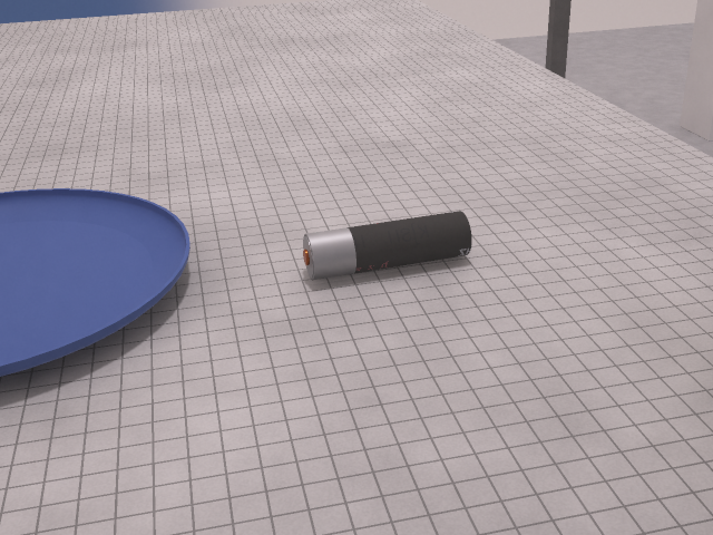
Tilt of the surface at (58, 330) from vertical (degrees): 90
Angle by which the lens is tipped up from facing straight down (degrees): 63
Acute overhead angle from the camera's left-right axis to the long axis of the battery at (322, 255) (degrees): 16
